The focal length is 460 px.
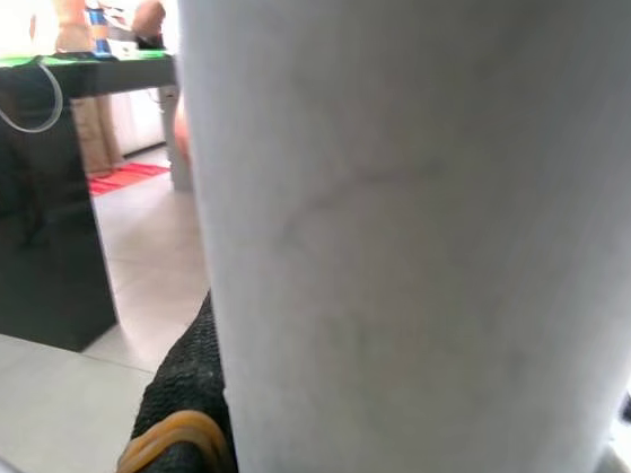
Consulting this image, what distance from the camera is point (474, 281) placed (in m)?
0.05

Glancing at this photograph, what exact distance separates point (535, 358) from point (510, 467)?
1.9 centimetres

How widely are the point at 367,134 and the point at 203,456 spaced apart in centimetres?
4.7

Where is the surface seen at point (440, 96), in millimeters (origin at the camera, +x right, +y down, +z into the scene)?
(12, -13, 42)

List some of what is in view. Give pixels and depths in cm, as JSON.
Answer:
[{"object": "dark counter", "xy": [37, 202], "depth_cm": 96.9}, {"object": "leg", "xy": [432, 226], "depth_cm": 4.7}]

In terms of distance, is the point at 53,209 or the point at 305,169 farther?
the point at 53,209

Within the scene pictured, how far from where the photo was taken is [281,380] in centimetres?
6.1

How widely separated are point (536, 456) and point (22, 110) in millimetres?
1120

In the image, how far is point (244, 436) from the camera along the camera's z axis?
0.07 metres

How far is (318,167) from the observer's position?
4.8 centimetres

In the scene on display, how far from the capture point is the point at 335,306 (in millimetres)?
54

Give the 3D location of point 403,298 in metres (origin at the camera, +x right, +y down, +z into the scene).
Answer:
(0.010, 0.007, 0.051)

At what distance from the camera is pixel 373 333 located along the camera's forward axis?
54 mm

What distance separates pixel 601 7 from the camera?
0.04 meters

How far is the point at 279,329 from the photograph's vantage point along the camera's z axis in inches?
2.28

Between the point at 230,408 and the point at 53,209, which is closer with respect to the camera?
the point at 230,408
